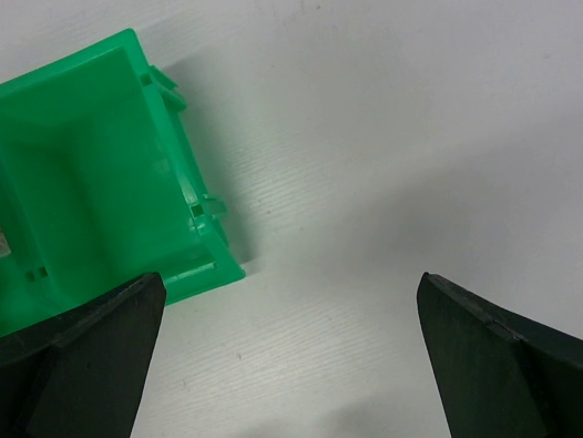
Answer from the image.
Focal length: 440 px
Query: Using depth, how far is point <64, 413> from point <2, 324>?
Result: 0.344 meters
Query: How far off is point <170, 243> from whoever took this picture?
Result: 0.354 meters
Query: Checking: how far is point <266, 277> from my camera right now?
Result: 0.353 meters
